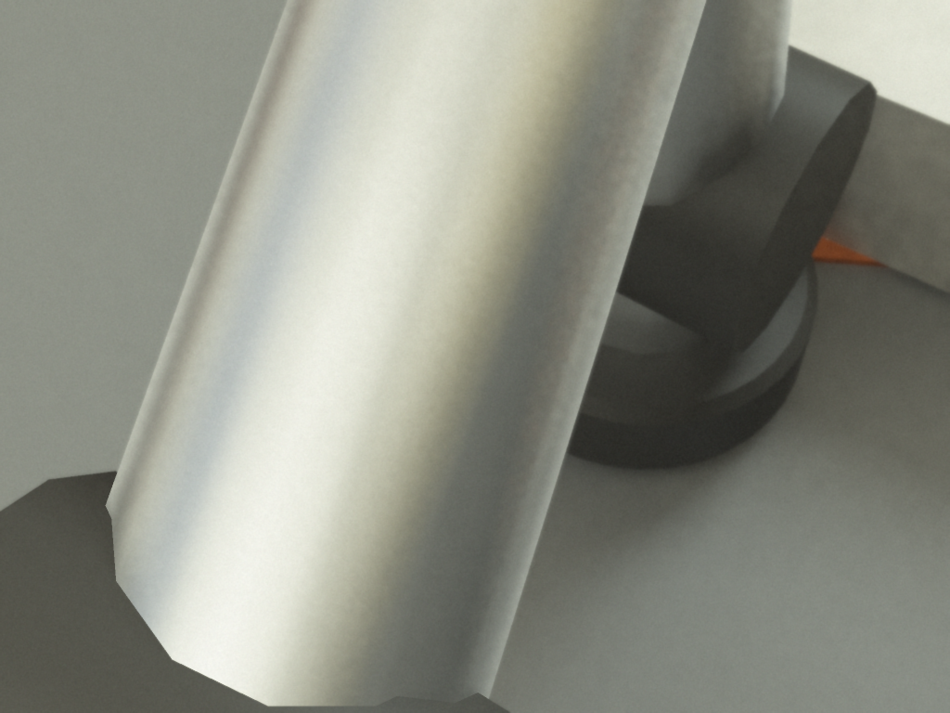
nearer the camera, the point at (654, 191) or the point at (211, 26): point at (654, 191)
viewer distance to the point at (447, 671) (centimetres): 24
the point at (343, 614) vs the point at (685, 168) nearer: point at (343, 614)
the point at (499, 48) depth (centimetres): 24
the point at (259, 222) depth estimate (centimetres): 24
